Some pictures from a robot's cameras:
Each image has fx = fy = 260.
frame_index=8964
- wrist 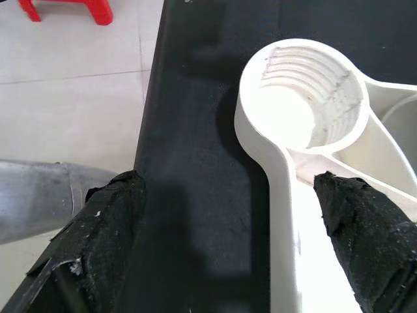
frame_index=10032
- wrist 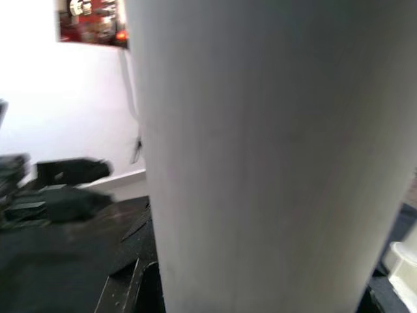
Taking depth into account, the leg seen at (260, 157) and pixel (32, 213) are 20 centimetres apart.
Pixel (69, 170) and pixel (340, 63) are 27 centimetres apart.
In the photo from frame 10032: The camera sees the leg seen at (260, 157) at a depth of 4 centimetres.
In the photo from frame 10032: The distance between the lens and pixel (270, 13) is 4 centimetres.
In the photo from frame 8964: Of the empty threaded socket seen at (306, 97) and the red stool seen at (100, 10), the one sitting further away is the red stool.
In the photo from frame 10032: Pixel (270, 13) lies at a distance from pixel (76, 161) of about 26 centimetres.
